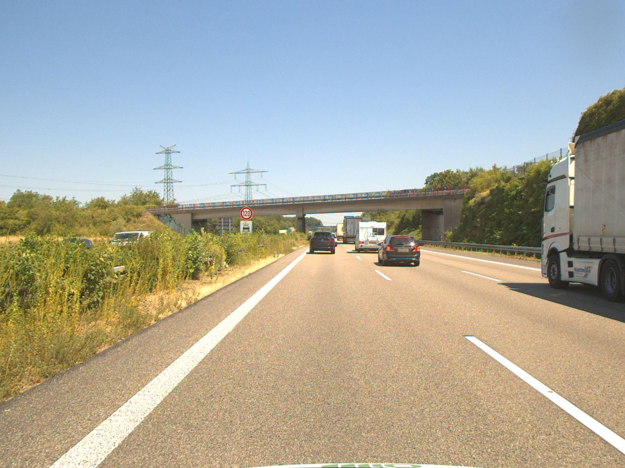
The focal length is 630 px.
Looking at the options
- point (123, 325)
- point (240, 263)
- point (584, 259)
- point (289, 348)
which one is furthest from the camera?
point (240, 263)

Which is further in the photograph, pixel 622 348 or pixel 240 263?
pixel 240 263

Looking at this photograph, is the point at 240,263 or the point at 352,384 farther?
the point at 240,263

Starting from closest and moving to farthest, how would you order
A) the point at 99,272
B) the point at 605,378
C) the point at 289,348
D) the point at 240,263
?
the point at 605,378, the point at 289,348, the point at 99,272, the point at 240,263

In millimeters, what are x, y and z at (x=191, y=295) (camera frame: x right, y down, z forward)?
(-2803, 1360, 14802)

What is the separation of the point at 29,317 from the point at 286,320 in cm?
430

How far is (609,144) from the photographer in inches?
592

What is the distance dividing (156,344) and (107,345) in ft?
2.08

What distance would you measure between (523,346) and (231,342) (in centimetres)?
405

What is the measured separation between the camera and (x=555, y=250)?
730 inches

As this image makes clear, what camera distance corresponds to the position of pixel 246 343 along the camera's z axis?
8840 mm

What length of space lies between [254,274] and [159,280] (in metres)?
8.25

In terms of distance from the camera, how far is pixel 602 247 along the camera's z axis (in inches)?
603

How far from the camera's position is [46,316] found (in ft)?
28.2

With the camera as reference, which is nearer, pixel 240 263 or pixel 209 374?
pixel 209 374

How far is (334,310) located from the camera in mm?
12824

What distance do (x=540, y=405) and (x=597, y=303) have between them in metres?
9.67

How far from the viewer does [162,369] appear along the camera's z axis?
7.13m

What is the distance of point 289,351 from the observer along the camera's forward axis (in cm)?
827

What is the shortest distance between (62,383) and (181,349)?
6.75 ft

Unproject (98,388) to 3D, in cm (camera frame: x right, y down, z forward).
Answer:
(-210, 145, 631)

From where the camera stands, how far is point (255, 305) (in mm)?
13507

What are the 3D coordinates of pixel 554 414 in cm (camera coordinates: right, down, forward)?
(207, 147, 532)
